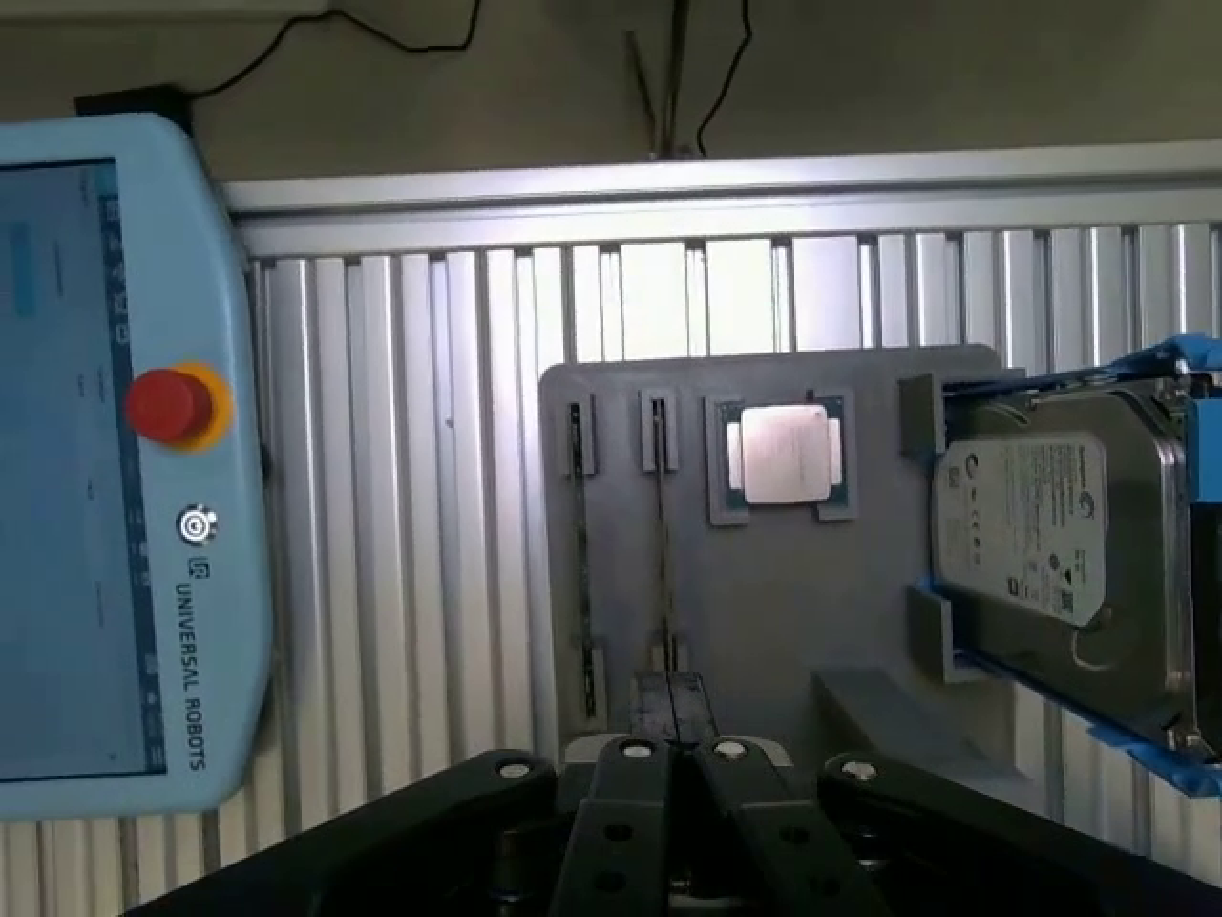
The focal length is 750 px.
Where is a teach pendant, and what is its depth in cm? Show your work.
Position in the image: (115, 574)
Edges: (137, 113), (137, 814)
Apparent span = 814 - 113 = 701 px
True span ≈ 29.6 cm
Distance = focal length * true span / apparent span = 750 * 29.6 / 701 = 31.7 cm
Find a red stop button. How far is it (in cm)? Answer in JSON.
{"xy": [174, 405], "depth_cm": 29.2}
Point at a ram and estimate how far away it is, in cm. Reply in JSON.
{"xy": [659, 533], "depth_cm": 34.0}
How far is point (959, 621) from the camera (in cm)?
31.1
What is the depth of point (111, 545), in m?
0.318
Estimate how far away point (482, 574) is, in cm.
35.2
